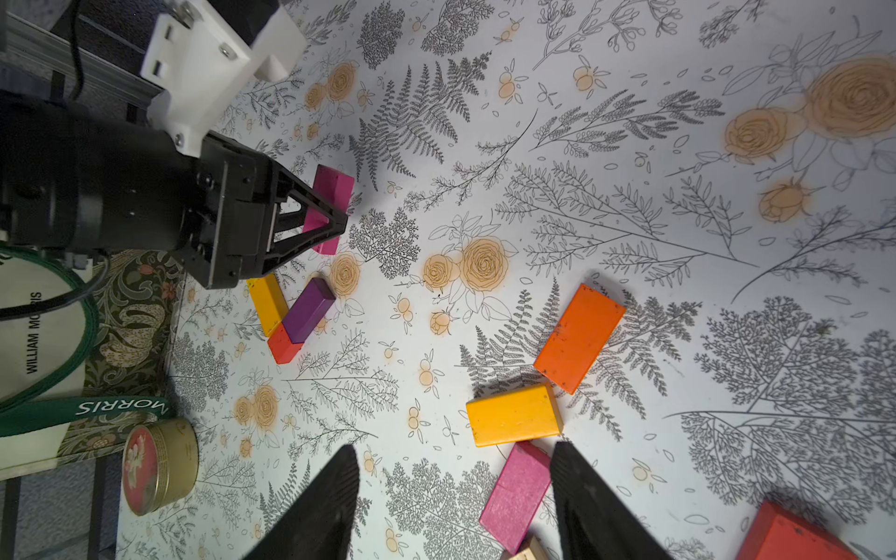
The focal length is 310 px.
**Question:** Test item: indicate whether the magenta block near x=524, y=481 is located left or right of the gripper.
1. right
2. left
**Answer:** 1. right

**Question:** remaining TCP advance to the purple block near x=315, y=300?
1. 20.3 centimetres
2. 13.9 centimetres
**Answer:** 1. 20.3 centimetres

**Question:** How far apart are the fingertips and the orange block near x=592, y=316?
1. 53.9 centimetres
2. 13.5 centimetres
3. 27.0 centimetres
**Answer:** 2. 13.5 centimetres

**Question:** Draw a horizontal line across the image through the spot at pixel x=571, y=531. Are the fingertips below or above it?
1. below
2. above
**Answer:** 2. above

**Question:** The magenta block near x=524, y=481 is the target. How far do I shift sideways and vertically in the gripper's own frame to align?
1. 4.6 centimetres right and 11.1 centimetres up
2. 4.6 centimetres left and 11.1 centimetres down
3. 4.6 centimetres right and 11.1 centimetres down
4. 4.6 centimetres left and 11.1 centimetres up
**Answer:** 3. 4.6 centimetres right and 11.1 centimetres down

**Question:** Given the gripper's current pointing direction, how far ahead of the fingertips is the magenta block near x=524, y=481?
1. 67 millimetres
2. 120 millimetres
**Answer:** 1. 67 millimetres

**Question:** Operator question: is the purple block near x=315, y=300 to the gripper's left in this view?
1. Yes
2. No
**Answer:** 1. Yes

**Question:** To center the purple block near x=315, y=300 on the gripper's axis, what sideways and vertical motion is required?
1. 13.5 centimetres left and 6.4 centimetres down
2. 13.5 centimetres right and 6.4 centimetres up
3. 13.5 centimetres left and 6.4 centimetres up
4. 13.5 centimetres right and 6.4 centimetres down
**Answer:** 1. 13.5 centimetres left and 6.4 centimetres down

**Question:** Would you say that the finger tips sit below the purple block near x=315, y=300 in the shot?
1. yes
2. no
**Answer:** 1. yes

